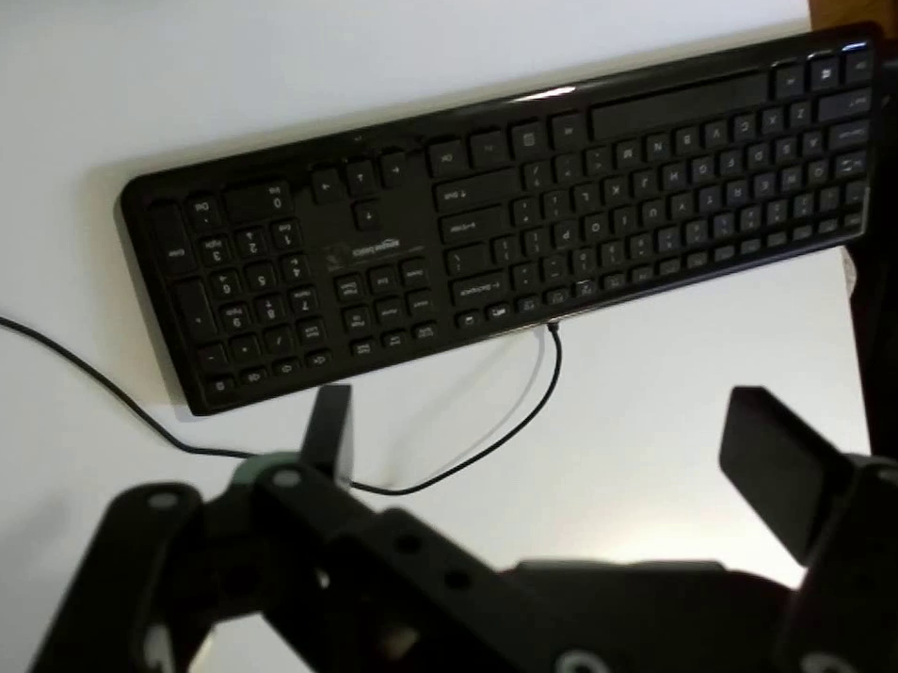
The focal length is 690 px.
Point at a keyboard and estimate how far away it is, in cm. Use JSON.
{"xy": [350, 250], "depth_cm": 37.9}
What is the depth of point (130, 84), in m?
0.336
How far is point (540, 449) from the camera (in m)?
0.479
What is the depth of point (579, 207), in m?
0.397
